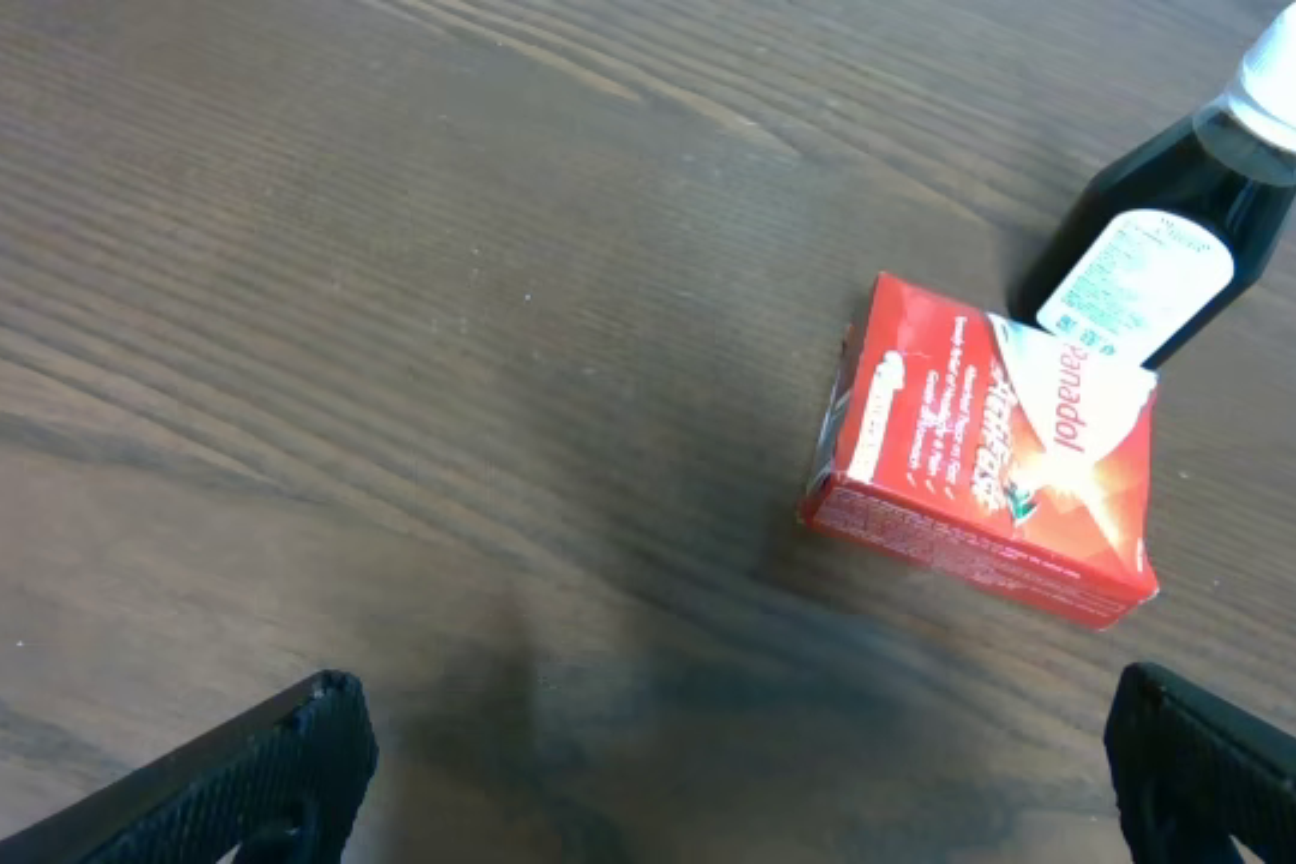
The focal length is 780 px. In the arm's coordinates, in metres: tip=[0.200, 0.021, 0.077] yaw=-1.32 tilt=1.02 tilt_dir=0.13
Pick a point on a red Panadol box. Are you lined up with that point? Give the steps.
Red Panadol box: at (990, 457)
Where the gripper would land, going straight down: (634, 798)
Error right in the picture ≈ 0.082 m
Error up in the picture ≈ 0.077 m
Picture right, in the arm's axes = (cos(yaw), sin(yaw)) = (cos(-1.32), sin(-1.32)) = (0.248, -0.969)
Picture up, in the arm's axes = (-sin(yaw), cos(yaw)) = (0.969, 0.248)
Move = error right · picture right + error up · picture up = 0.082 · (0.248, -0.969) + 0.077 · (0.969, 0.248) = (0.095, -0.060) m
Target = tip + move = (0.200, 0.021) + (0.095, -0.060) = (0.295, -0.039) m
Distance to move = √(0.095² + (-0.060)²) = 0.112 m
Lined up (within 0.02 m)? 0.112 ≥ 0.02, so no
